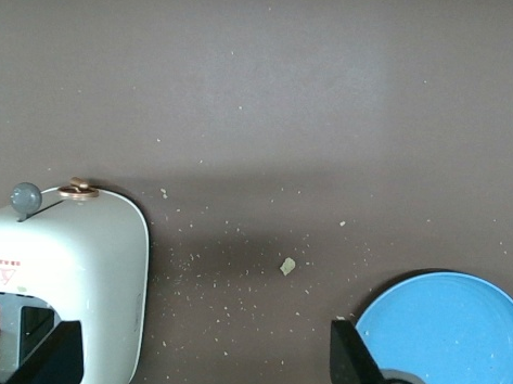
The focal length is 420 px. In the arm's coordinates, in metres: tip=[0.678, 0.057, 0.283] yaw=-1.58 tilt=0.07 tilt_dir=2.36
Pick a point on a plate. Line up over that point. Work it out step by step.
Plate: pixel (449, 329)
Spot straight below the gripper: (237, 191)
Error right in the picture ≈ 0.231 m
Error up in the picture ≈ -0.154 m
Picture right, in the arm's axes = (cos(yaw), sin(yaw)) = (cos(-1.58), sin(-1.58)) = (-0.009, -1.000)
Picture up, in the arm's axes = (-sin(yaw), cos(yaw)) = (1.000, -0.009)
Move = error right × picture right + error up × picture up = 0.231 × (-0.009, -1.000) + (-0.154) × (1.000, -0.009) = (-0.156, -0.230) m
Target = tip + move = (0.678, 0.057) + (-0.156, -0.230) = (0.522, -0.173) m
Length of the move = √((-0.156)² + (-0.230)²) = 0.278 m
Lined up before the move (within 0.02 m)? 0.278 ≥ 0.02, so no
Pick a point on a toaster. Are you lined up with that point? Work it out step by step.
Toaster: pixel (61, 255)
Spot straight below the gripper: (237, 191)
Error right in the picture ≈ -0.121 m
Error up in the picture ≈ -0.015 m
Picture right, in the arm's axes = (cos(yaw), sin(yaw)) = (cos(-1.58), sin(-1.58)) = (-0.009, -1.000)
Picture up, in the arm's axes = (-sin(yaw), cos(yaw)) = (1.000, -0.009)
Move = error right × picture right + error up × picture up = -0.121 × (-0.009, -1.000) + (-0.015) × (1.000, -0.009) = (-0.014, 0.121) m
Target = tip + move = (0.678, 0.057) + (-0.014, 0.121) = (0.664, 0.178) m
Length of the move = √((-0.014)² + 0.121²) = 0.122 m
Lined up (within 0.02 m)? 0.122 ≥ 0.02, so no
